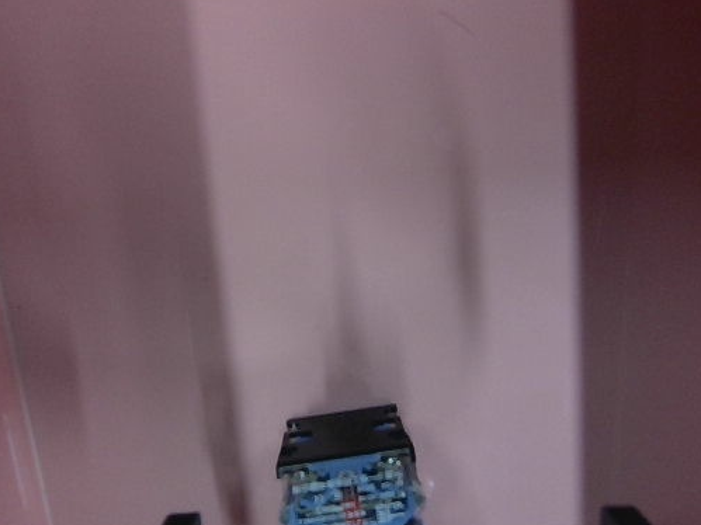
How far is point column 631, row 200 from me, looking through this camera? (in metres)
0.178

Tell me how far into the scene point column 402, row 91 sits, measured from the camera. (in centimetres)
17.0

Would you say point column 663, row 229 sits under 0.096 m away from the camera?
no

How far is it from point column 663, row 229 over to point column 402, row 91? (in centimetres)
8.1

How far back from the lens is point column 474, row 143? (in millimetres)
173

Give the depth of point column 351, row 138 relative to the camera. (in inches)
6.7

